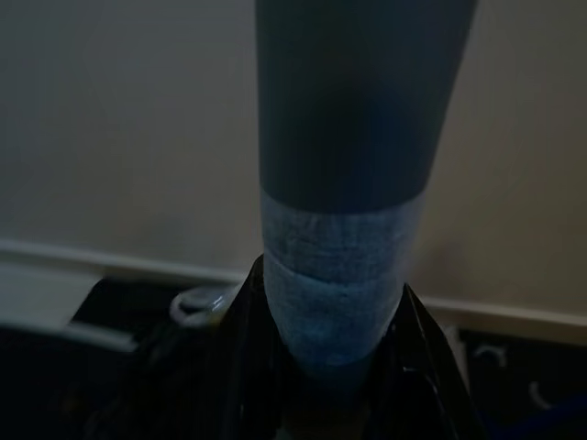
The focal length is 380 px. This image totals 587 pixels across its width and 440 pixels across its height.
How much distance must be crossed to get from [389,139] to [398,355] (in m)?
0.035

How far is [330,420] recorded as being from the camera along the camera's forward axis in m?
0.072

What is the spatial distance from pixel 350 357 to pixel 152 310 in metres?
0.887

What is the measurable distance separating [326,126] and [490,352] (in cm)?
92.0

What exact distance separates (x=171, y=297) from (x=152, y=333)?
0.428 feet

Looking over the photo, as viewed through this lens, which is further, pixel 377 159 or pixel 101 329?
pixel 101 329

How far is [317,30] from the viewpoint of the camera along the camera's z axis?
4.7cm

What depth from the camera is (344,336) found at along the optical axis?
0.061 meters

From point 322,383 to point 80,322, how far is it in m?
0.968

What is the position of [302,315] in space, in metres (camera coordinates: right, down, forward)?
(0.001, 0.015, 0.060)

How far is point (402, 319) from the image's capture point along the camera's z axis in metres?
0.068

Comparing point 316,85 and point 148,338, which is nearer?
point 316,85

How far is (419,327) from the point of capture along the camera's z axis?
6.8 centimetres

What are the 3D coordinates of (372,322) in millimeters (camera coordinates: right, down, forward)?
(13, 17, 61)

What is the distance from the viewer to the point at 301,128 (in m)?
0.054

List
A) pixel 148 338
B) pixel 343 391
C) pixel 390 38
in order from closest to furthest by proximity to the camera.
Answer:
pixel 390 38 → pixel 343 391 → pixel 148 338

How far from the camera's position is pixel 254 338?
0.062m

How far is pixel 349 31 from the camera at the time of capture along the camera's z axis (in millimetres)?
46

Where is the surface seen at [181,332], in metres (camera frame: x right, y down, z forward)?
(-0.224, 0.222, 0.730)

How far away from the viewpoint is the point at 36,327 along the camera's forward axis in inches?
33.67

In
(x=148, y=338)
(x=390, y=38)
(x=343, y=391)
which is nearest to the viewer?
(x=390, y=38)

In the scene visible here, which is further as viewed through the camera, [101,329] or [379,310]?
[101,329]
